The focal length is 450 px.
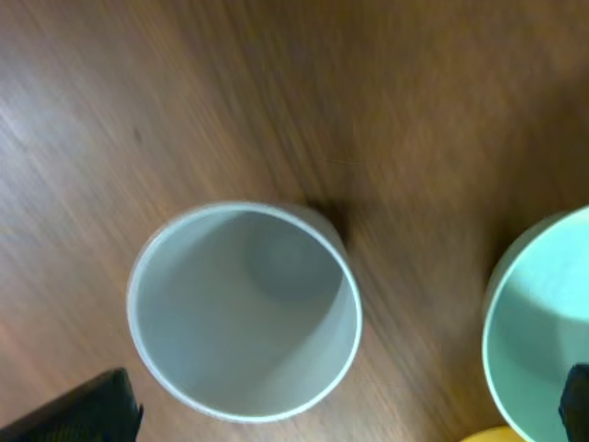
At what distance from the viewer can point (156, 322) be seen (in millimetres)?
168

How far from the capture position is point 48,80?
9.52 inches

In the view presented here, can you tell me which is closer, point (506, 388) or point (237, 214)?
point (506, 388)

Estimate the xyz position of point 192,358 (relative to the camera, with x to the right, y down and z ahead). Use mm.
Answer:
(-38, 52, 173)

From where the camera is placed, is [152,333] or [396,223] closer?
[152,333]

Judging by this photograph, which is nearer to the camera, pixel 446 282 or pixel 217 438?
pixel 446 282

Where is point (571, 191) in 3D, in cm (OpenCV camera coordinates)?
(13.6, -1.5, 20.3)

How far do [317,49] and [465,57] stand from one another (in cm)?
7.0

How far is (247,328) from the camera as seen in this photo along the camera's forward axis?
21.1cm

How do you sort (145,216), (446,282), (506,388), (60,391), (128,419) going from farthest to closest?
(60,391) > (145,216) > (446,282) > (506,388) > (128,419)

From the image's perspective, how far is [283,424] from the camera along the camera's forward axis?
250 millimetres

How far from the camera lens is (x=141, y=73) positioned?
0.23m

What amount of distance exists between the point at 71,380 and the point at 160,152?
14.1 cm

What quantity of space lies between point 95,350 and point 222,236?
104mm

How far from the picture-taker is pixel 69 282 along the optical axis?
0.26 metres

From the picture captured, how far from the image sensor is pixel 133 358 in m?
0.26

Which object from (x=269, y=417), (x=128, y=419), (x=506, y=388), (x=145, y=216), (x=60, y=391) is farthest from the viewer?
(x=60, y=391)

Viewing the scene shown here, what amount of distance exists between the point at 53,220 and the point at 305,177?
0.14 meters

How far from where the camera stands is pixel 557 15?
0.19 meters

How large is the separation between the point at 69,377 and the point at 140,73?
172mm

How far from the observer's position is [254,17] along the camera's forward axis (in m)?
0.22

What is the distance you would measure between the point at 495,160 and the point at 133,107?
0.595ft

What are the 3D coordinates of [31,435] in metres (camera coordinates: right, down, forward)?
(-0.039, 0.032, 0.071)
